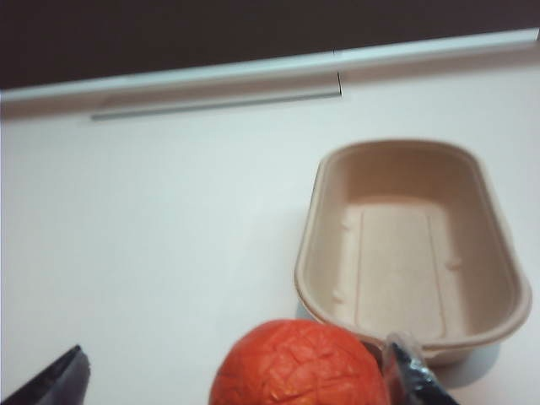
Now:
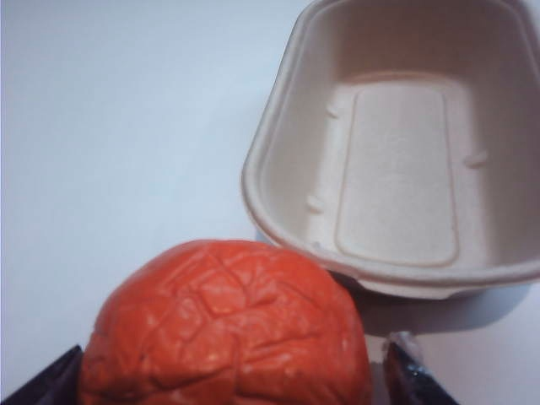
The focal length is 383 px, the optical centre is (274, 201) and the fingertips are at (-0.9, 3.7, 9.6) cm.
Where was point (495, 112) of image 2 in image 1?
[464, 230]
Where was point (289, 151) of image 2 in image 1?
[321, 258]
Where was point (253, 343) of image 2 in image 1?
[324, 378]
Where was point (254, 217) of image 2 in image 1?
[305, 304]
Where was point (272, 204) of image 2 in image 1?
[314, 296]
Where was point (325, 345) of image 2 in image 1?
[362, 381]
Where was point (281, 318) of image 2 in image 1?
[337, 365]
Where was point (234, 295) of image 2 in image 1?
[309, 351]
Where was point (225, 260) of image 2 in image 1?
[301, 331]
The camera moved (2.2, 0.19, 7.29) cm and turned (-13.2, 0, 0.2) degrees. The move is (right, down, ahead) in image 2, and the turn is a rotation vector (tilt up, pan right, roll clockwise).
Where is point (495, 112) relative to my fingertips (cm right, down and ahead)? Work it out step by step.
Match in image 1: (464, 230)
Lens distortion: small
With the camera's turn undone = (464, 230) rotated by (13.2, 0, -0.2) degrees = (466, 141)
Shift in x = 466 - 495 = -29 px
Pixels from centre = 466 - 274 = 192 px
Depth = (focal length * move right - pixels from centre * move ahead) / shift = (383 * 2.2 - 192 * 7.29) / (-29) = (842.6 - 1399.68) / (-29) = -557.08 / (-29) = 19.2 cm
Right of the camera = (x - centre x) * depth / focal length = (495 - 274) * 19.2 / 383 = 11.1 cm
Down from the camera = (y - centre y) * depth / focal length = (112 - 201) * 19.2 / 383 = -4.5 cm
Offset = (right, down, depth) - fingertips = (11.1, -4.5, 19.2) - (-0.9, 3.7, 9.6) = (12.0, -8.2, 9.6) cm
Is that point where the fingertips would close? no
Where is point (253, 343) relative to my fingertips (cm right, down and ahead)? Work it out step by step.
Match in image 1: (324, 378)
Lens distortion: small
With the camera's turn undone = (324, 378) rotated by (13.2, 0, -0.2) degrees = (321, 279)
Shift in x = 321 - 253 = 68 px
Pixels from centre = 321 - 274 = 47 px
Depth = (focal length * move right - pixels from centre * move ahead) / shift = (383 * 2.2 - 47 * 7.29) / 68 = (842.6 - 342.63) / 68 = 499.97 / 68 = 7.4 cm
Right of the camera = (x - centre x) * depth / focal length = (253 - 274) * 7.4 / 383 = -0.4 cm
Down from the camera = (y - centre y) * depth / focal length = (343 - 201) * 7.4 / 383 = 2.7 cm
Offset = (right, down, depth) - fingertips = (-0.4, 2.7, 7.4) - (-0.9, 3.7, 9.6) = (0.5, -1.0, -2.2) cm
Is that point where the fingertips would close? no
